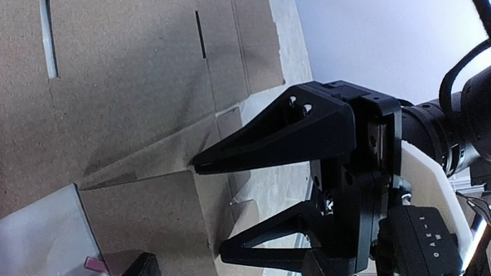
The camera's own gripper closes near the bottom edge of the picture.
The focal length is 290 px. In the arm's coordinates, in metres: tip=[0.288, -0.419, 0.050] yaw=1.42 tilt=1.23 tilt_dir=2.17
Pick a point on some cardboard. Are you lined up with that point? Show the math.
Cardboard: at (153, 215)
Where the gripper would land if lowered vertically: (188, 259)
Error right in the image: about -0.013 m
Error up in the image: about 0.018 m
Image right, in the arm's axes = (cos(yaw), sin(yaw)) = (cos(1.42), sin(1.42)) = (0.150, 0.989)
Image up, in the arm's axes = (-sin(yaw), cos(yaw)) = (-0.989, 0.150)
Move = error right * image right + error up * image up = -0.013 * (0.150, 0.989) + 0.018 * (-0.989, 0.150) = (-0.020, -0.010) m
Goal = tip + move = (0.288, -0.419) + (-0.020, -0.010) = (0.268, -0.429) m
Distance to move = sqrt((-0.020)^2 + (-0.010)^2) = 0.022 m
Lined up (within 0.02 m)? 0.022 >= 0.02, so no
